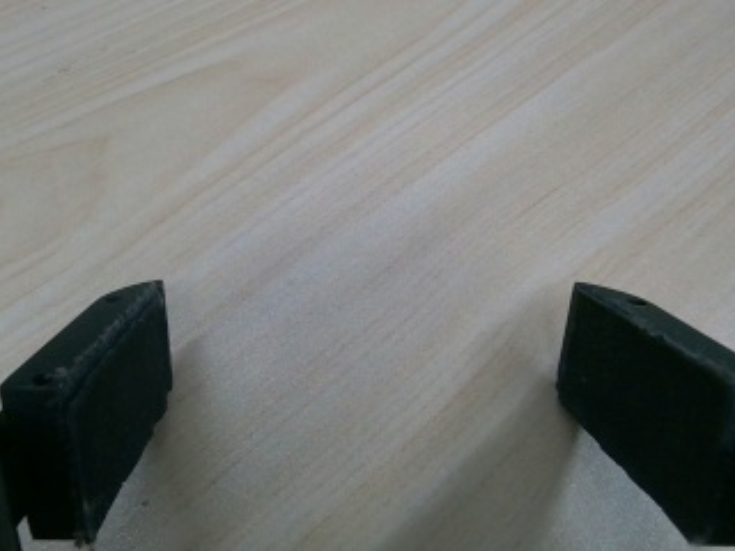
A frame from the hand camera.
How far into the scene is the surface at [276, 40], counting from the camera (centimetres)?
15.6 centimetres
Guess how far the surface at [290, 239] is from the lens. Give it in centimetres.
12.4 centimetres
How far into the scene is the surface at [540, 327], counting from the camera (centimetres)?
12.0 centimetres
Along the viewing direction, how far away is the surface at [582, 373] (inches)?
3.6 inches
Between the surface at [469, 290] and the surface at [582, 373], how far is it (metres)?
0.037 metres
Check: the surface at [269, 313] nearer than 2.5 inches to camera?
no
